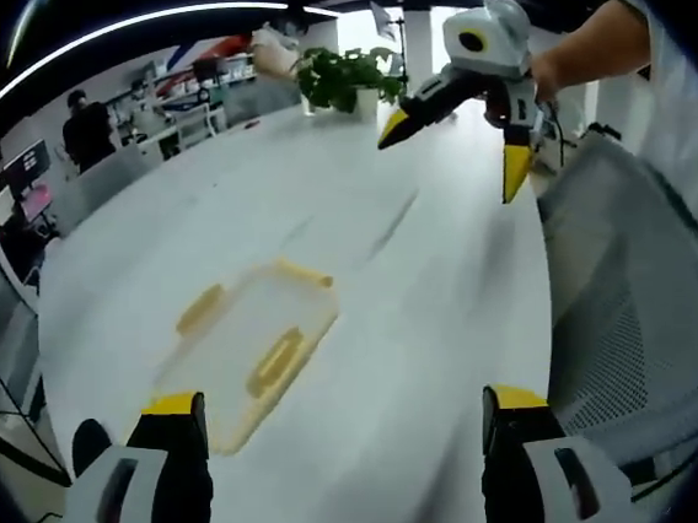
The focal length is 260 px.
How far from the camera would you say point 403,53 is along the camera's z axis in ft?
5.546

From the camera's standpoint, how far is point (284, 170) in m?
0.495

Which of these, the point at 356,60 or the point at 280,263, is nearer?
the point at 280,263

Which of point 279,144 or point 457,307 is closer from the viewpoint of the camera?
point 457,307

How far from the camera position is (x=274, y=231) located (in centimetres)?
33.2

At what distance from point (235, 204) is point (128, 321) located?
0.255 metres

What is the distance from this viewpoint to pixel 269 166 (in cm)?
52.3

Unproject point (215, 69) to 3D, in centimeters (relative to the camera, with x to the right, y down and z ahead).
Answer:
(-199.2, -295.4, 276.8)

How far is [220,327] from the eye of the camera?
8.75 inches

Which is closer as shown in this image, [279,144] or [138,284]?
[138,284]

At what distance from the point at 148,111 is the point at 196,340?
4.618 meters

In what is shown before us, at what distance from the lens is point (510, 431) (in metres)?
0.061

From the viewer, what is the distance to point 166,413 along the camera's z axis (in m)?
0.065

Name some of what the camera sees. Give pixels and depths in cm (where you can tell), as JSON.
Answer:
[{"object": "white table", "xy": [436, 345], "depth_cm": 19.7}, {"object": "clear container", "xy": [252, 345]}]

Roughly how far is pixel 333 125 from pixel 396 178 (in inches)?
18.49

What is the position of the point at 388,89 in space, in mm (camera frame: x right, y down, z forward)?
(134, -577, 727)

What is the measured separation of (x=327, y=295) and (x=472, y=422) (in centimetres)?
17.0

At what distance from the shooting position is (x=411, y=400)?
0.540ft
